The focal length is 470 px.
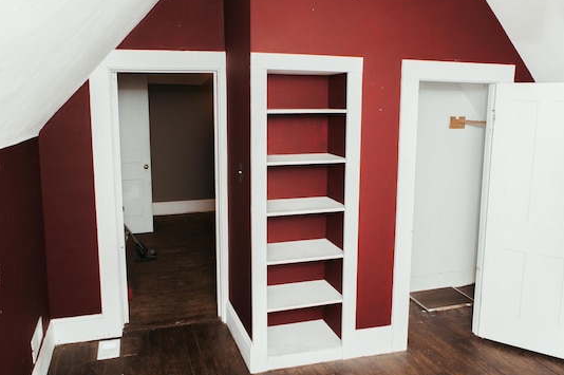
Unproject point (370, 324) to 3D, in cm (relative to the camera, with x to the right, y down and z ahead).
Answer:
(64, 99, 339)

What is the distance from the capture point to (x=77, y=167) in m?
3.31

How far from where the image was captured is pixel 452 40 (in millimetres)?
3279

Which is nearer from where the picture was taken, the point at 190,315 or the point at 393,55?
the point at 393,55

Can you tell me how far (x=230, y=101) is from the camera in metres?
3.42

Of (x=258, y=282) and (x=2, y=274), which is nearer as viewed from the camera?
(x=2, y=274)

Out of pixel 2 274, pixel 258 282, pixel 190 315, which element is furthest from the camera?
pixel 190 315

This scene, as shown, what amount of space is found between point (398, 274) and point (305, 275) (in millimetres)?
690

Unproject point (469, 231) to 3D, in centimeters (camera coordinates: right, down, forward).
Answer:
(179, 42, 445)

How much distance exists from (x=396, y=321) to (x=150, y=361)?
5.79 feet

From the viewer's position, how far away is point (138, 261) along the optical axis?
16.9ft

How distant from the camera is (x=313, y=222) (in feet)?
11.5

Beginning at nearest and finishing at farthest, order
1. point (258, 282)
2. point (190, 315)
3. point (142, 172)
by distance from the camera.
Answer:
point (258, 282), point (190, 315), point (142, 172)

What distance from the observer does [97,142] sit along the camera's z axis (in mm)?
3316

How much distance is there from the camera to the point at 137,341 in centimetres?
349

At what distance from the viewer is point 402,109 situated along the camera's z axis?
3201 mm

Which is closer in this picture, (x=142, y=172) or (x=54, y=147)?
(x=54, y=147)

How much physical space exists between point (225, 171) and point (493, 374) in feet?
7.71

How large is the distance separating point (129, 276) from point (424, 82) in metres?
3.40

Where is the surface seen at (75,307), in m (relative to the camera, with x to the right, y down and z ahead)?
(-1.52, 0.89, 3.46)

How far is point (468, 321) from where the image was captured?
3.84m

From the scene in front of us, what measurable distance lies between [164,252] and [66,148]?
243cm

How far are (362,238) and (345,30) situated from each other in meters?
1.41
